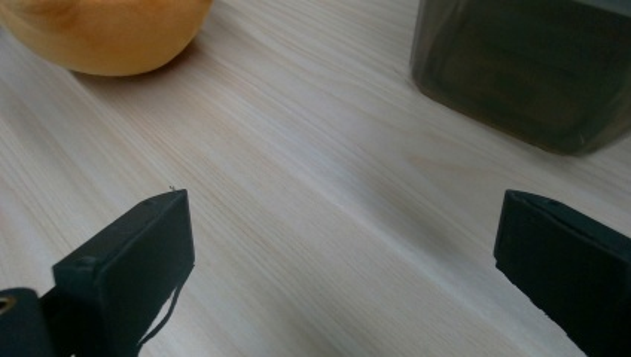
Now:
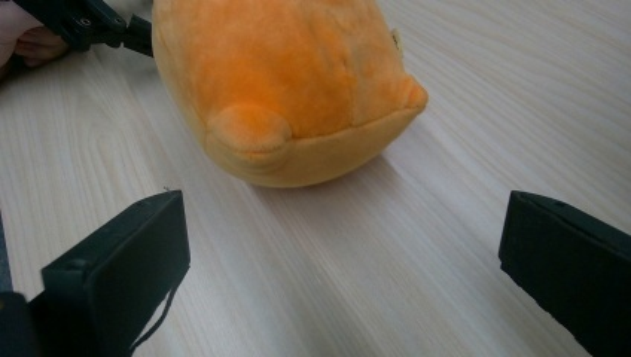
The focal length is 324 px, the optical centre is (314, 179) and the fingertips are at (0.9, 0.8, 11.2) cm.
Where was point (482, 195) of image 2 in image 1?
[303, 76]
